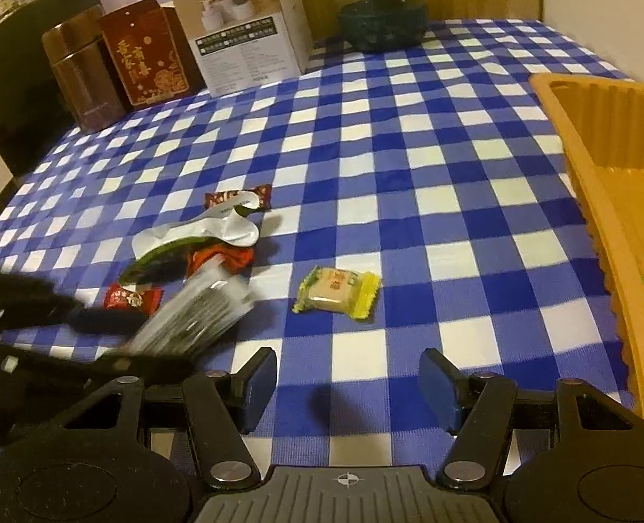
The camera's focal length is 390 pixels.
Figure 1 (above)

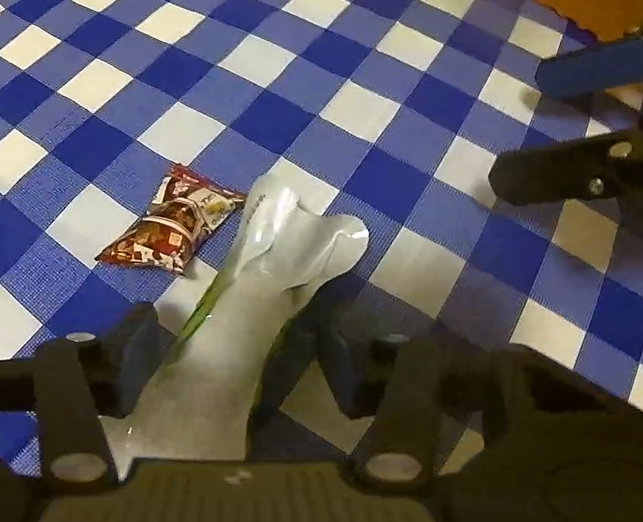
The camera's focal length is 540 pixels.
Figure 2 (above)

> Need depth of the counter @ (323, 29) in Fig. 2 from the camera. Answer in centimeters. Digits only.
25.3
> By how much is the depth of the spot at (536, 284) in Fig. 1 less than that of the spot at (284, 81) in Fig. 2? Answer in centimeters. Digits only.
3.8
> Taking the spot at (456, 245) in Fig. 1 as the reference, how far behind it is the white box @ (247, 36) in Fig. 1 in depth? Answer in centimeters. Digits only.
21.1
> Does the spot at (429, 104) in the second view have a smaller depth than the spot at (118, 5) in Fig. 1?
yes
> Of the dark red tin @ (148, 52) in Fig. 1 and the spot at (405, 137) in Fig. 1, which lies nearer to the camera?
spot at (405, 137) in Fig. 1
